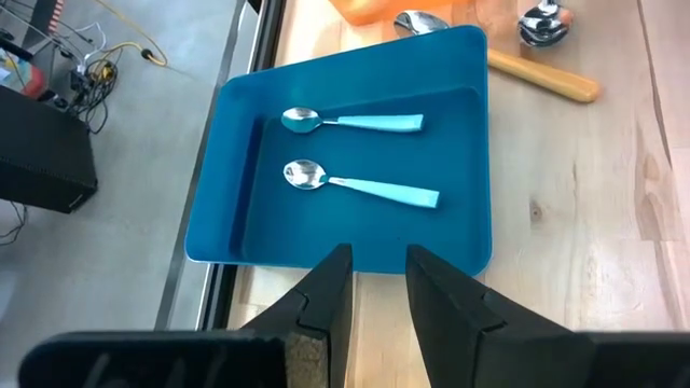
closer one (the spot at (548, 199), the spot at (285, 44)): the spot at (548, 199)
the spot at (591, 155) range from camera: 256 millimetres
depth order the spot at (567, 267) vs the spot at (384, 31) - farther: the spot at (384, 31)
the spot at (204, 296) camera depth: 349 millimetres
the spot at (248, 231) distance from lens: 363 millimetres
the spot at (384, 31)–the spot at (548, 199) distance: 241 millimetres
